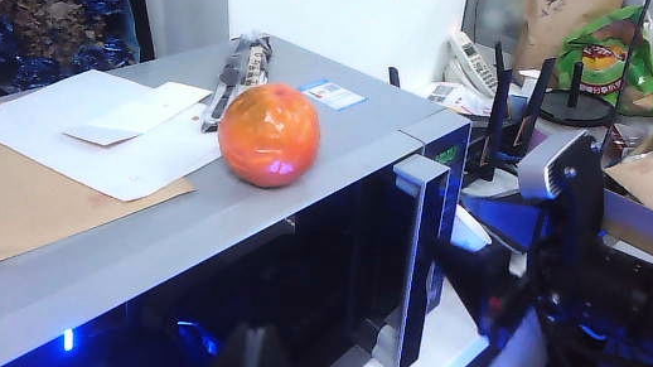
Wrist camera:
The approach depth from the fingertips to the small round bright orange is about 27.9 cm.
